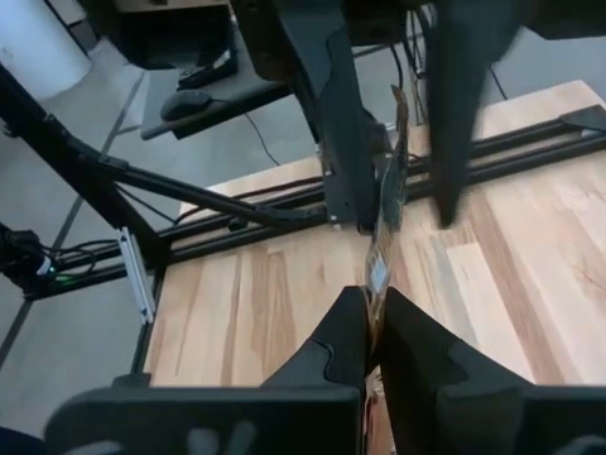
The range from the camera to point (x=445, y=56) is 11.0 centimeters.
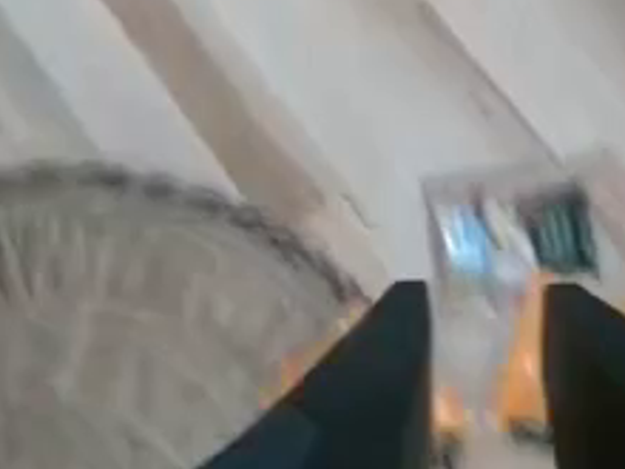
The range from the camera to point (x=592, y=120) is 43.4 centimeters.
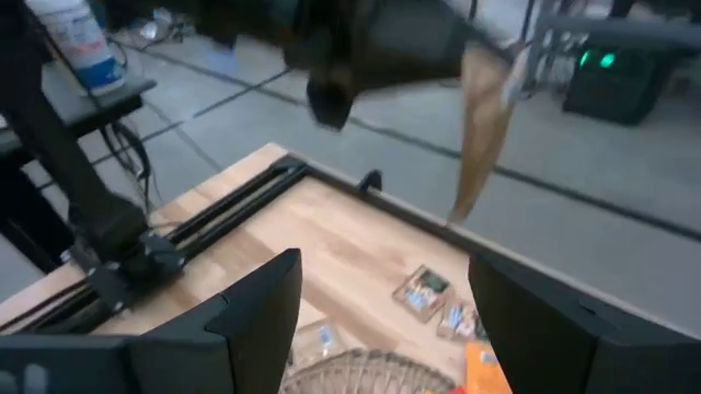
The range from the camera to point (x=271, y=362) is 8.0 centimeters.
